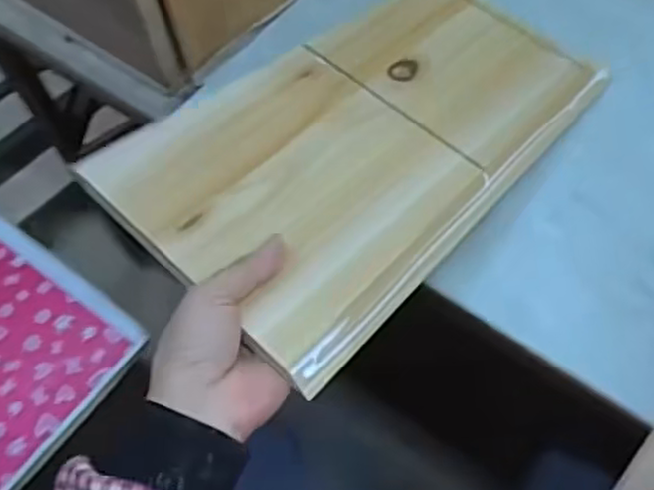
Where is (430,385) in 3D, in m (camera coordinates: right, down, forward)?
(0.159, 0.217, 1.083)

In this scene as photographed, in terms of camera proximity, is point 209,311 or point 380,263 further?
point 380,263

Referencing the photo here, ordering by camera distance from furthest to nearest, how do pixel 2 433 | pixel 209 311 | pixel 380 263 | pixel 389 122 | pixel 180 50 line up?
pixel 2 433 → pixel 180 50 → pixel 389 122 → pixel 380 263 → pixel 209 311

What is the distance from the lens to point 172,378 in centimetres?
38.0

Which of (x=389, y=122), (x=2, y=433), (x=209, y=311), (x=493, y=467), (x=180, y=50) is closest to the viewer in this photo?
(x=209, y=311)

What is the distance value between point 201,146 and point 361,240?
0.132 meters

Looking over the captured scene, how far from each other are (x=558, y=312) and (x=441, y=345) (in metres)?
0.609

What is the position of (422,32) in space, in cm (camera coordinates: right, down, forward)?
(7.8, -17.4, 57.1)

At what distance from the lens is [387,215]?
46.9 centimetres

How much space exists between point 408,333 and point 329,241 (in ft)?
2.139

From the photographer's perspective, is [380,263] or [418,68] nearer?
[380,263]

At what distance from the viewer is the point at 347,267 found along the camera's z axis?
45.0cm

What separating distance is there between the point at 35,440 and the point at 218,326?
0.444 meters

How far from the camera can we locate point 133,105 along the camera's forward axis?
0.609 meters

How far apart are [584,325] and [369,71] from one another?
0.250 meters

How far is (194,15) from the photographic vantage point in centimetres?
57.0

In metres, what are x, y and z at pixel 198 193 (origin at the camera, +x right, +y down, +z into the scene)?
(-0.084, -0.034, 0.474)

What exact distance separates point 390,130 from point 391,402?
2.167 feet

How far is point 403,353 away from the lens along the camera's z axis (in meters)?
1.084

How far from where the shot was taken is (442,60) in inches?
21.84

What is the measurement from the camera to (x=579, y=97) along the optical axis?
1.798 feet

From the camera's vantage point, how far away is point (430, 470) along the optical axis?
1075 mm

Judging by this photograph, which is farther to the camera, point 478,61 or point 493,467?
point 493,467
